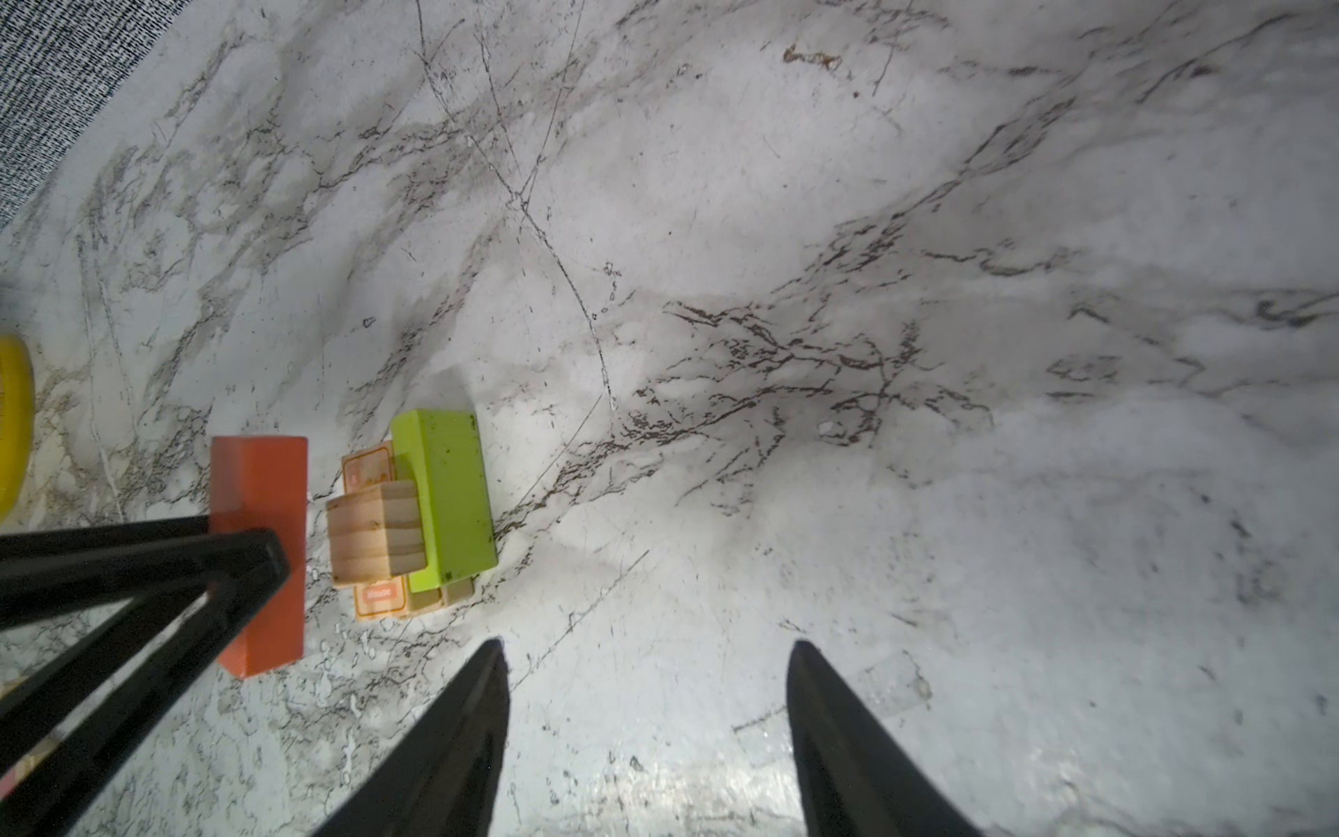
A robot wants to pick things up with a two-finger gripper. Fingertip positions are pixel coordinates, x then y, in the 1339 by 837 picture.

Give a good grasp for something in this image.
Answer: [[421, 631], [429, 393]]

